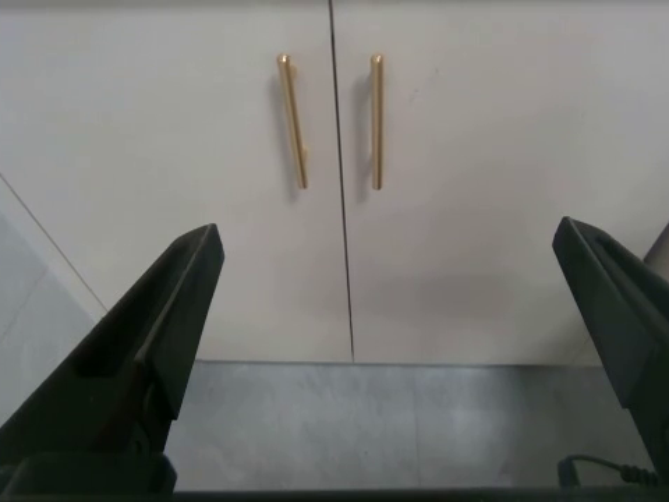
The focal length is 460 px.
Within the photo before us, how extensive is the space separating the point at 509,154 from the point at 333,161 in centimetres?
16.7

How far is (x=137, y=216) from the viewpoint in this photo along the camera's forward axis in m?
0.519

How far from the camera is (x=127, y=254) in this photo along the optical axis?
56.8 centimetres

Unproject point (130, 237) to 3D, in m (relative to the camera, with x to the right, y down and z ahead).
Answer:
(-0.238, -0.015, 0.546)

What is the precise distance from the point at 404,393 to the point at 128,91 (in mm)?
679

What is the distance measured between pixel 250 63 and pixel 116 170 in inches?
7.60

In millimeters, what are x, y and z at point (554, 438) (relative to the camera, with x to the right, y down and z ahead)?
(392, 334, 786)

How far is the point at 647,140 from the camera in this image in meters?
0.406

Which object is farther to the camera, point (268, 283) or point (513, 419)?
point (513, 419)

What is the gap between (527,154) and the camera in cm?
42.4

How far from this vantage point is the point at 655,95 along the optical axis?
14.72 inches

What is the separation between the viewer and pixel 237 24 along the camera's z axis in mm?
355

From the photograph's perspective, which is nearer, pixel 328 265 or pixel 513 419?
pixel 328 265

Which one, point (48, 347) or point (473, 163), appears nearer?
point (473, 163)

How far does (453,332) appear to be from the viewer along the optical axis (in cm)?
65.2

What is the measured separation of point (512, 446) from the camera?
0.785m

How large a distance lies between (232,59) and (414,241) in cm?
26.7

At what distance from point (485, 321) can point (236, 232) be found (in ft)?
1.181

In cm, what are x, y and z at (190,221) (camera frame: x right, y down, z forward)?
(-15.9, -3.3, 51.4)

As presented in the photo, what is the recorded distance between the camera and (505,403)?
0.828 metres

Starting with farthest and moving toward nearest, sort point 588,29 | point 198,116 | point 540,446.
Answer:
point 540,446
point 198,116
point 588,29

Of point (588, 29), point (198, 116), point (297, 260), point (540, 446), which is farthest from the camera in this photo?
point (540, 446)

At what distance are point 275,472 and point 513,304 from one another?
507mm
